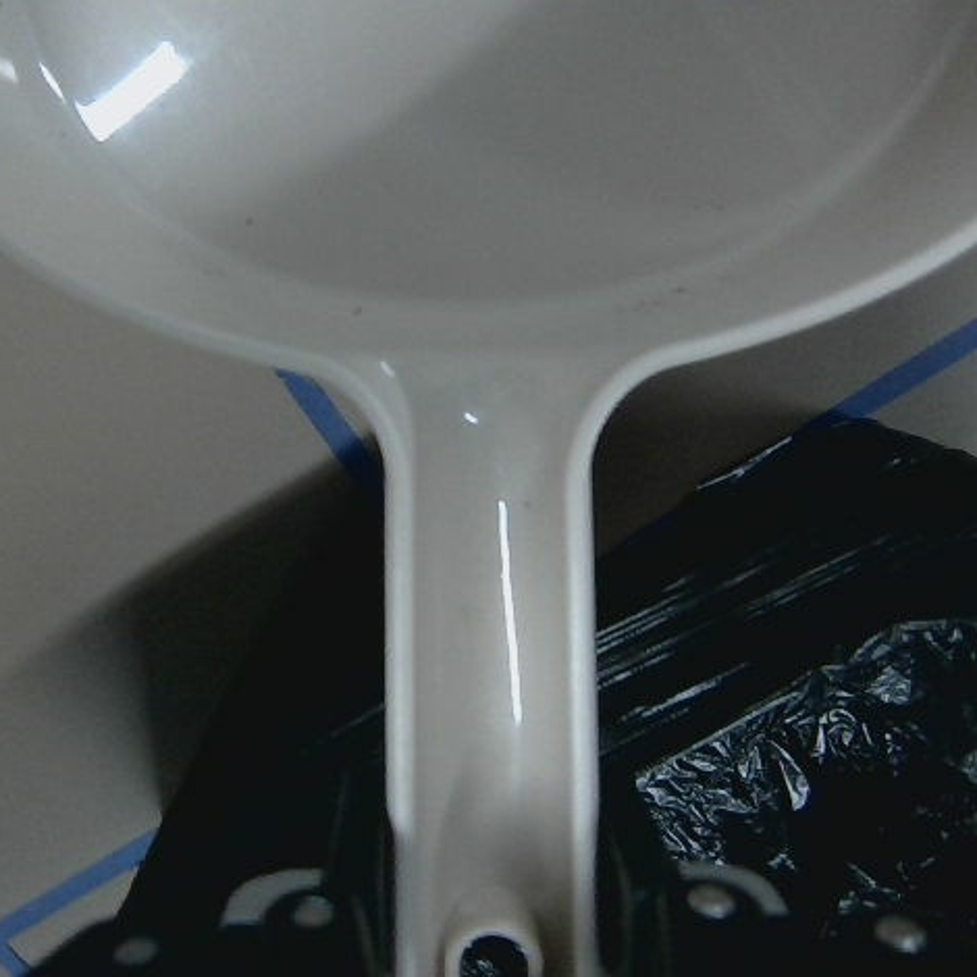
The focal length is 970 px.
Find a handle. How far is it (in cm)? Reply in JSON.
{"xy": [487, 445], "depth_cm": 14.3}
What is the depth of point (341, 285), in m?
0.19
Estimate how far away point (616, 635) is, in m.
0.27
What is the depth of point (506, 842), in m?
0.13
